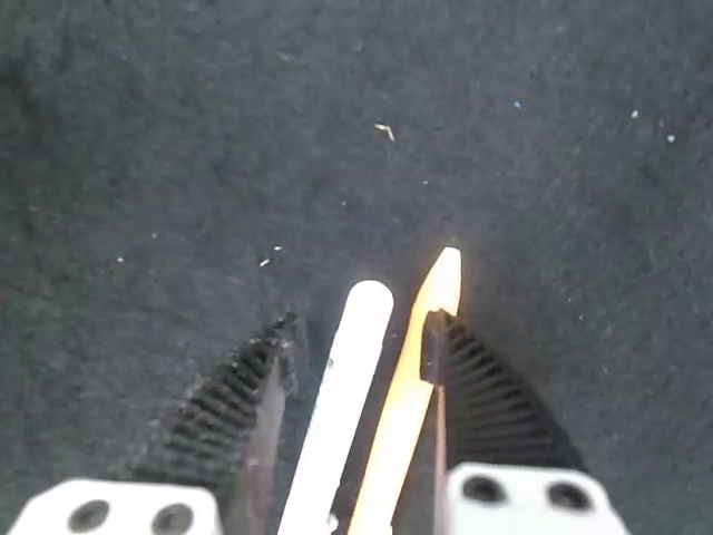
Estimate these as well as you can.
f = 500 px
I need to know: is the spot at (667, 169) nearer the camera than the spot at (656, 463) is?
Answer: yes
depth from camera for the spot at (479, 341)
Answer: 11.2 centimeters
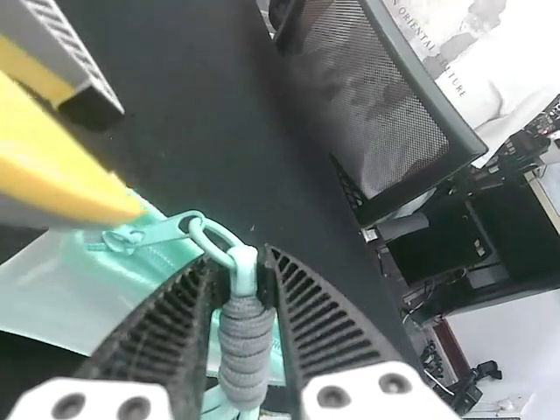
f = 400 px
I need to know: is the spot at (332, 66) nearer the camera than the spot at (406, 213) is?
Answer: yes
depth from camera for the spot at (399, 280)
Answer: 157.3 centimeters
